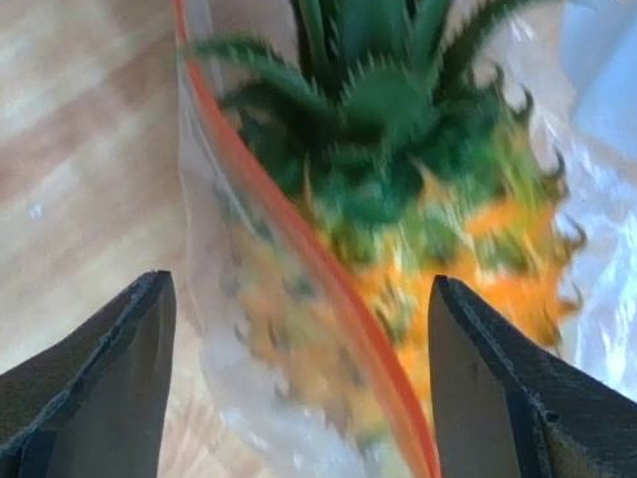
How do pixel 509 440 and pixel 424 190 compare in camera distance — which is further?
pixel 424 190

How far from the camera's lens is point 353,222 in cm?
20.6

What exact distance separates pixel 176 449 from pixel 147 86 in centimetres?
12.6

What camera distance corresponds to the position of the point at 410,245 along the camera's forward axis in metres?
0.209

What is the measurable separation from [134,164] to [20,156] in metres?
0.035

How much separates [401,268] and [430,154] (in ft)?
0.096

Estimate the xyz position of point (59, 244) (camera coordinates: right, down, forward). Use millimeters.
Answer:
(-81, 1, 263)

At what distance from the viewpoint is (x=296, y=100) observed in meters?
0.206

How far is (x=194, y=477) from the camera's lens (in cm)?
30.3

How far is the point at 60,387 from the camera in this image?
9.2 cm

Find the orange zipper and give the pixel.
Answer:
(368,331)

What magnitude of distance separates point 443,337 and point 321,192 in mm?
83

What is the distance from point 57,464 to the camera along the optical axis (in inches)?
3.09

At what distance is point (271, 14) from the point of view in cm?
27.9

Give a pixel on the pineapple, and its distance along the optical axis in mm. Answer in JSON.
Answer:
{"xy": [382, 112], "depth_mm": 199}

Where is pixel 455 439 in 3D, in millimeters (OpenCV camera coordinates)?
(19, 28, 120)

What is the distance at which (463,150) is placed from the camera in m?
0.205

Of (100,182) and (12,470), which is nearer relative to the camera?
(12,470)

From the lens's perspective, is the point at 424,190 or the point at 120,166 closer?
the point at 424,190
